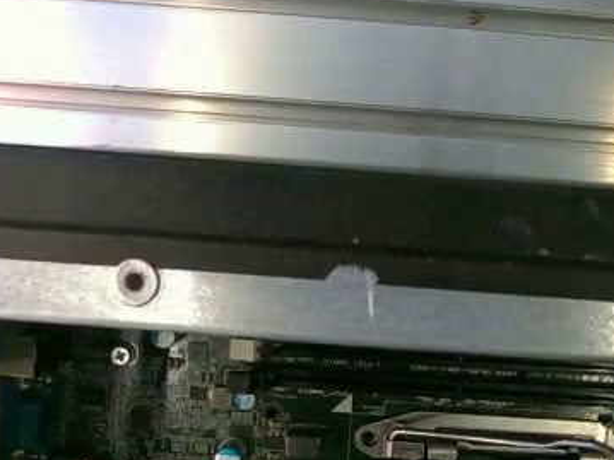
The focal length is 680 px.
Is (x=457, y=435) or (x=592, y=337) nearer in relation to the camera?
(x=592, y=337)

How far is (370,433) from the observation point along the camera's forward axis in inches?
8.64

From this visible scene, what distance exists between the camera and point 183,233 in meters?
0.072

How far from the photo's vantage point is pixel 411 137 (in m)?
0.250

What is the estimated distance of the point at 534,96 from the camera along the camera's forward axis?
0.247 m

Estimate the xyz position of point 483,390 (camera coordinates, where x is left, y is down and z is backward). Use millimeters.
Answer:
(-57, 52, -217)

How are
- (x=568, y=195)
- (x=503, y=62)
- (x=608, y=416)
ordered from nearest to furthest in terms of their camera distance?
(x=568, y=195)
(x=608, y=416)
(x=503, y=62)

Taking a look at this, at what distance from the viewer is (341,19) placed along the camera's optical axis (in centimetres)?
24.9

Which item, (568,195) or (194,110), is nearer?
(568,195)

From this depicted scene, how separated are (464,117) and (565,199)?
18.7cm

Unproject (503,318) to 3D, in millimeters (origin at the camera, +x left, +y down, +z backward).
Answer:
(-21, 9, -71)

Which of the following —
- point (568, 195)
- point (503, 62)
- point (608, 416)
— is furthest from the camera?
point (503, 62)

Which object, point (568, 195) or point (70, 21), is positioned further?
point (70, 21)

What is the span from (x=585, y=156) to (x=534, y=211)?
0.639 feet

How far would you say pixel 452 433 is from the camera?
0.215m

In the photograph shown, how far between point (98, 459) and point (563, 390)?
151 millimetres

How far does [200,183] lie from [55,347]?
164 mm

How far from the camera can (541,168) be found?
0.246 metres

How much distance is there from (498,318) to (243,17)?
0.670ft

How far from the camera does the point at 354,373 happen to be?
0.219 m

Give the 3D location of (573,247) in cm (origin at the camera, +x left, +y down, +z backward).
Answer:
(-2.8, 0.2, -6.9)

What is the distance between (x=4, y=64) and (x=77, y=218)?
20.8 centimetres

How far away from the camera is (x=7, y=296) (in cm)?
7.4
